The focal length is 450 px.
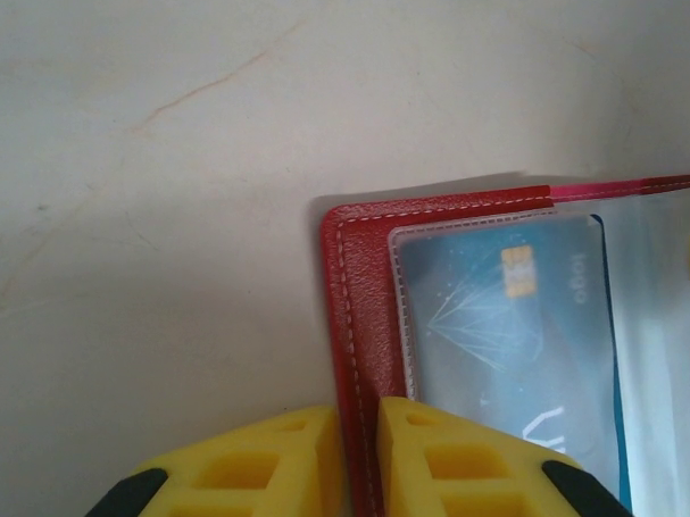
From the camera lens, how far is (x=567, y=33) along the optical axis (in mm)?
117

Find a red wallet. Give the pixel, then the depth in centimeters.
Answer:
(363, 276), 9.2 centimeters

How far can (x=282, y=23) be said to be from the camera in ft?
0.286

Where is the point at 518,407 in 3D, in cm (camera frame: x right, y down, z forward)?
(4.0, 3.4, 10.3)

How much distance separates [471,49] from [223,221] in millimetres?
71

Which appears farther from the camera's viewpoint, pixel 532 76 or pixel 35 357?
pixel 532 76

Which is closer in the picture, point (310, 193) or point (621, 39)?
point (310, 193)

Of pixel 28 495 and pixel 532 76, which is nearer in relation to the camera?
pixel 28 495

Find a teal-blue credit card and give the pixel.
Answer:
(516,322)

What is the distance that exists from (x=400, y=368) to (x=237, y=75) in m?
0.067

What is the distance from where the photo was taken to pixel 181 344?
0.080m

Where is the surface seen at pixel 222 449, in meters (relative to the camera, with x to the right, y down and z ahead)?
(-0.019, 0.030, 0.070)

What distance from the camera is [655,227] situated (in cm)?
12.5

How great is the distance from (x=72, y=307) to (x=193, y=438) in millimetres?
31

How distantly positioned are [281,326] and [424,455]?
0.036 m

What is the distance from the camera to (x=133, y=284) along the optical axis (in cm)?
7.7

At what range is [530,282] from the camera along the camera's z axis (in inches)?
4.11

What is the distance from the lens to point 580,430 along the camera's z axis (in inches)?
4.37

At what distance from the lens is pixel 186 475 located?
62 millimetres
